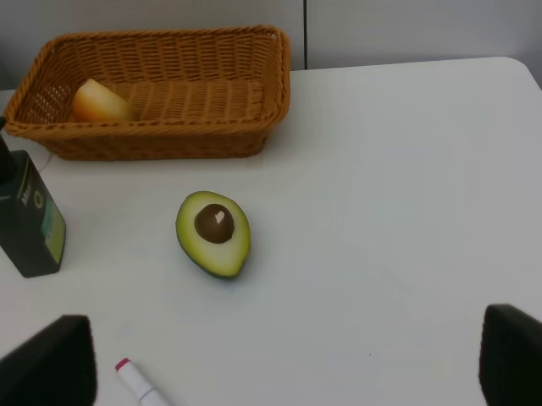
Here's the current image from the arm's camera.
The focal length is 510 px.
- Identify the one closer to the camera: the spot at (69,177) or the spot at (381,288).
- the spot at (381,288)
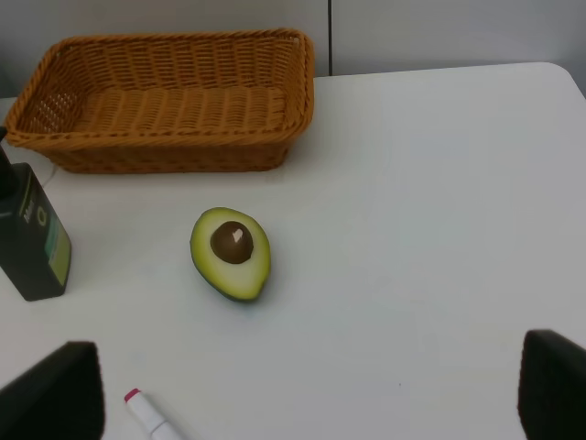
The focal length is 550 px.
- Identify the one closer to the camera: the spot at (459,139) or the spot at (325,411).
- the spot at (325,411)
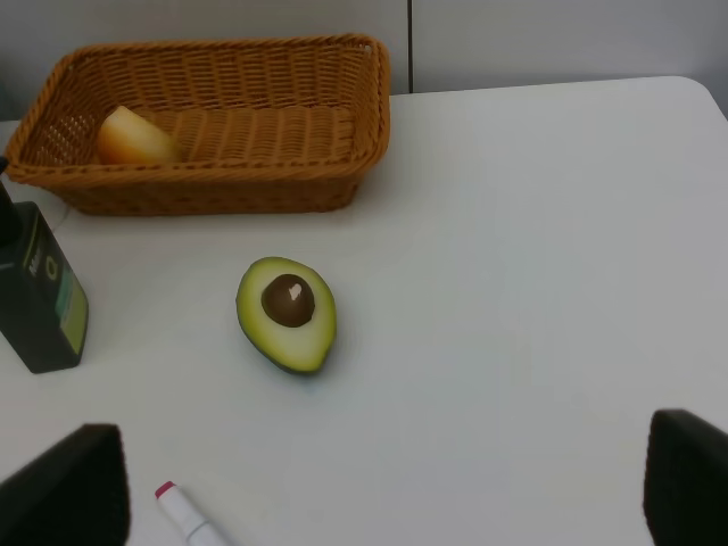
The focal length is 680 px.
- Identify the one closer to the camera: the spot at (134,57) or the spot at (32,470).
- the spot at (32,470)
